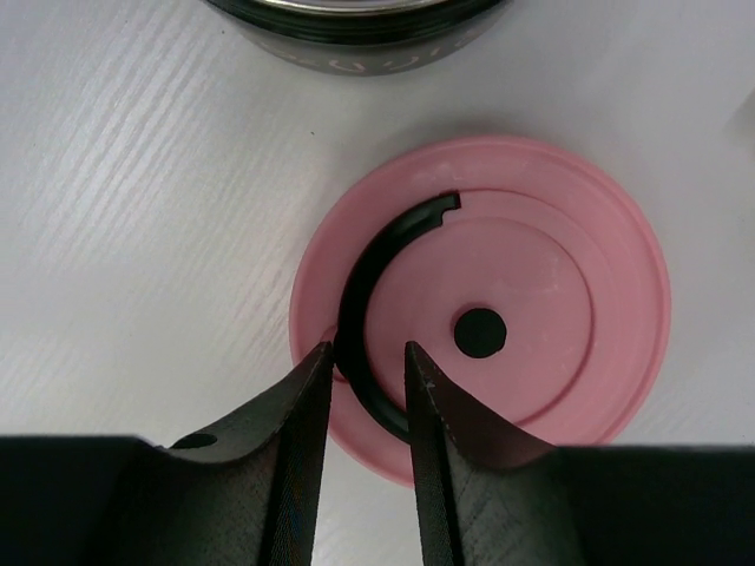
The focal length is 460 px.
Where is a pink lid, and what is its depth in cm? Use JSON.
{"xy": [546, 248], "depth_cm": 14.6}
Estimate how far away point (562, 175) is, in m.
0.138
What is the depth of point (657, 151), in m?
0.151
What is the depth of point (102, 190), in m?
0.154
